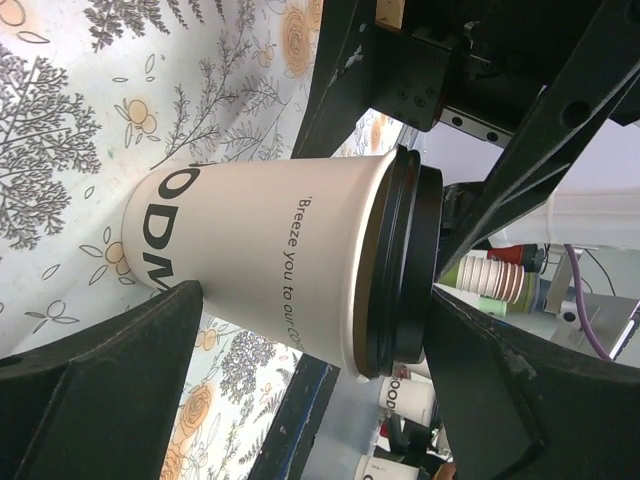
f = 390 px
| the cup at x=307, y=252 grasp width | 6.9 cm |
